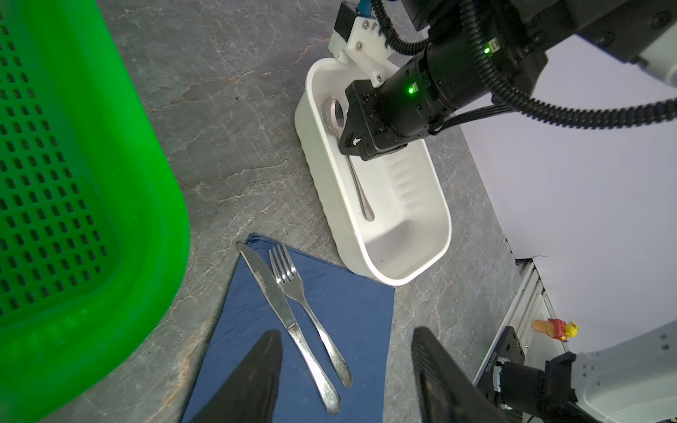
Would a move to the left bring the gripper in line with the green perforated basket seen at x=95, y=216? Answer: yes
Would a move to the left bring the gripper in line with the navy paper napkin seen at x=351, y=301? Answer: no
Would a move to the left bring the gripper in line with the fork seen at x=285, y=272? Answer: yes
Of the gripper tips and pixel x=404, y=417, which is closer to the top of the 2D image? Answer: The gripper tips.
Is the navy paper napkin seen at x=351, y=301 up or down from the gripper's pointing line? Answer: Down.
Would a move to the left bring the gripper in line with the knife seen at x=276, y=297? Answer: yes
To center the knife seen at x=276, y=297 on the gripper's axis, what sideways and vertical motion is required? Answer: 6.4 cm left and 9.4 cm down.
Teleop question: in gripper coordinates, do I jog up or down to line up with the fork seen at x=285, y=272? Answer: Down.
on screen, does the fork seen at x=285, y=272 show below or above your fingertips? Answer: Above.
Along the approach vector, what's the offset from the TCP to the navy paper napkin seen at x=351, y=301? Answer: Approx. 14.6 cm.
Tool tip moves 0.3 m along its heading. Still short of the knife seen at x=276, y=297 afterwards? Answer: no
